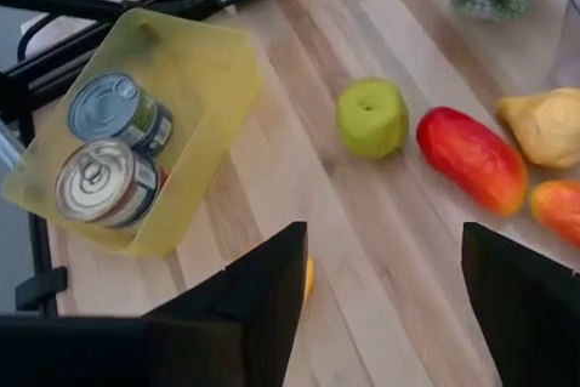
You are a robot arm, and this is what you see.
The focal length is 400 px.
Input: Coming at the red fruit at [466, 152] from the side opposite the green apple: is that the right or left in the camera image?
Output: Right.
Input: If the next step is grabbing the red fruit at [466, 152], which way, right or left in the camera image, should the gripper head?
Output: Right.
